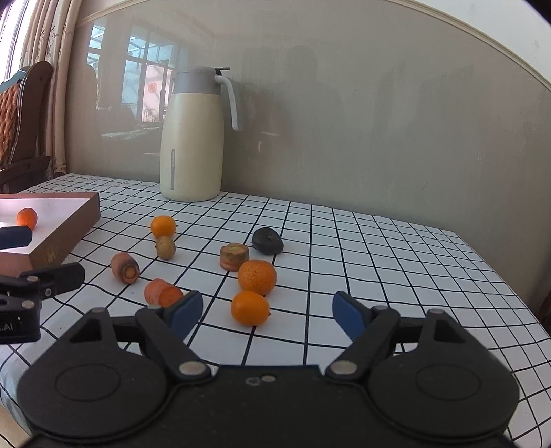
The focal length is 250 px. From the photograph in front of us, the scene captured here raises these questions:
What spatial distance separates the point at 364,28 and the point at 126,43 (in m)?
0.639

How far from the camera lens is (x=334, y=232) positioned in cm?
44.6

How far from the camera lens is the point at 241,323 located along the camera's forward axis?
21.7 cm

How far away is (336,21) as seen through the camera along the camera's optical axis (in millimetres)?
424

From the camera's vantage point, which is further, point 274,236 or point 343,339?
point 274,236

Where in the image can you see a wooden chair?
[24, 113]

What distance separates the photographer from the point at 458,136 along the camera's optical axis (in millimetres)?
472

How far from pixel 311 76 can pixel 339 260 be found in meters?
0.410

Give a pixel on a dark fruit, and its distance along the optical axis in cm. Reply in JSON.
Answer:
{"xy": [268, 241], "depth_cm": 33.9}

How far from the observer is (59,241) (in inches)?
9.62

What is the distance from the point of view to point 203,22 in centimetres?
46.3

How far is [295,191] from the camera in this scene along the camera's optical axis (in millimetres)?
593

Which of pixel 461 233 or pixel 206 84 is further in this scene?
pixel 461 233

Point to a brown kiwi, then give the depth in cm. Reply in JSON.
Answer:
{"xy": [165, 246], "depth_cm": 29.2}

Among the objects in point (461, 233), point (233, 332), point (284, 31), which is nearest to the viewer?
point (233, 332)

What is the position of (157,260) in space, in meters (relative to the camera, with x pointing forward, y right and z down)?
(0.300, -0.141, 0.033)

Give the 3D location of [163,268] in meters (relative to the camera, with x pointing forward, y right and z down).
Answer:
(0.285, -0.127, 0.041)

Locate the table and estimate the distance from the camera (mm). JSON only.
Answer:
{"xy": [396, 276], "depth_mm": 328}

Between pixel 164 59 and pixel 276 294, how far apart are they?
2.089ft

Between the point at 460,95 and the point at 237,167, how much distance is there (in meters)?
0.600

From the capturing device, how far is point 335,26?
429 mm
